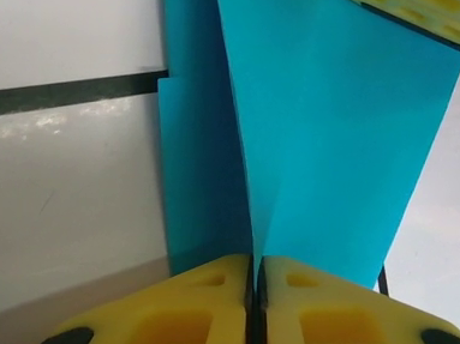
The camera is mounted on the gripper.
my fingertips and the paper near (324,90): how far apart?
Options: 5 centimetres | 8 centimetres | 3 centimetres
5 centimetres
